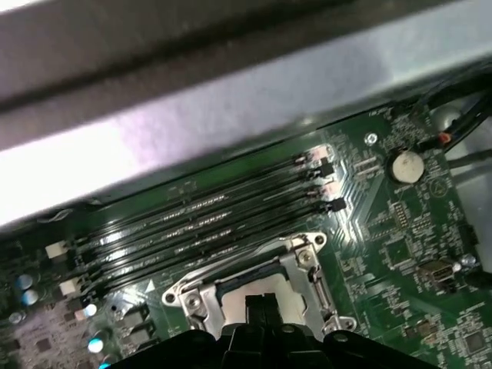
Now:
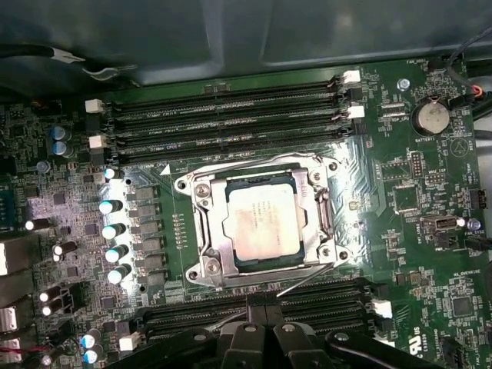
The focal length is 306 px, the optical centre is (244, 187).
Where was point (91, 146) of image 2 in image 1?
[65, 292]
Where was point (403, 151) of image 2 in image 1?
[385, 205]
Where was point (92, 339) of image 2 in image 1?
out of view
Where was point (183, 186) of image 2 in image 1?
[171, 298]
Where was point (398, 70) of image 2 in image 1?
[363, 125]
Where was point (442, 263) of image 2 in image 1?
[446, 305]
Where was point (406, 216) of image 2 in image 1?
[401, 269]
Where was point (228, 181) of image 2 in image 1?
[217, 284]
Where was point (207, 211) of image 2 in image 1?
[202, 319]
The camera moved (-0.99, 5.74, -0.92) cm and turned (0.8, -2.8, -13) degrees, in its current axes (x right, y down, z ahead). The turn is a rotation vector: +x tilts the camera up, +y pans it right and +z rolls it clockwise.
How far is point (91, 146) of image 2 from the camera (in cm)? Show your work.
In image 1: (65, 292)
Lens distortion: small
Corrected for the turn = (65, 292) rotated by (-0.8, 2.8, 13) degrees = (65, 253)
Parallax in y = 253 - 146 = 107 px
Pixels from centre = 253 - 187 = 66 px
Depth = (focal length × move down - pixels from centre × move ahead) / parallax = (306 × 5.74 - 66 × (-0.92)) / 107 = (1756.44 - (-60.72)) / 107 = 1817.16 / 107 = 17.0 cm
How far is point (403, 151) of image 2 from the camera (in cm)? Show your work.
In image 1: (385, 205)
Lens distortion: small
Corrected for the turn = (385, 205) rotated by (-0.8, 2.8, 13) degrees = (395, 244)
Parallax in y = 244 - 151 = 93 px
Pixels from centre = 244 - 187 = 57 px
Depth = (focal length × move down - pixels from centre × move ahead) / parallax = (306 × 5.74 - 57 × (-0.92)) / 93 = (1756.44 - (-52.44)) / 93 = 1808.88 / 93 = 19.5 cm
